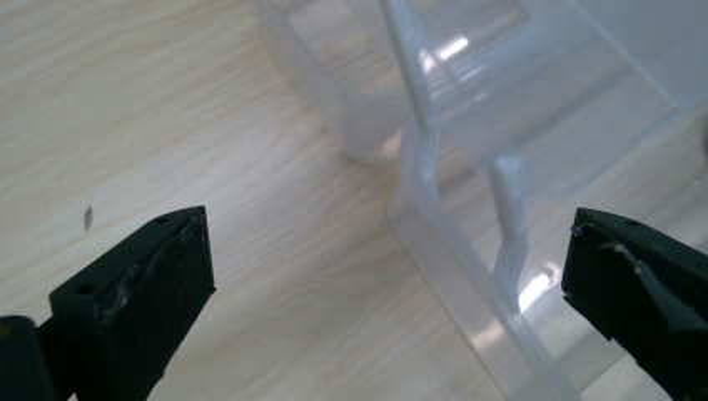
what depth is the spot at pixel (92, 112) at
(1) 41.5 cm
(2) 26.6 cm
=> (2)
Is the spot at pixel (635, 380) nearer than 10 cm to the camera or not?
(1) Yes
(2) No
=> (2)
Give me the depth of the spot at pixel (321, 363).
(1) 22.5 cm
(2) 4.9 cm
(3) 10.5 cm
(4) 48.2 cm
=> (1)
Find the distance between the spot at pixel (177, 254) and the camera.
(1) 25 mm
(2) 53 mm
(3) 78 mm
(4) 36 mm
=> (3)
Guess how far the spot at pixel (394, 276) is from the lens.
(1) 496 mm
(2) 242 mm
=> (2)
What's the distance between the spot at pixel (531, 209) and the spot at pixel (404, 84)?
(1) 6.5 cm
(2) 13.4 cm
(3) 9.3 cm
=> (2)
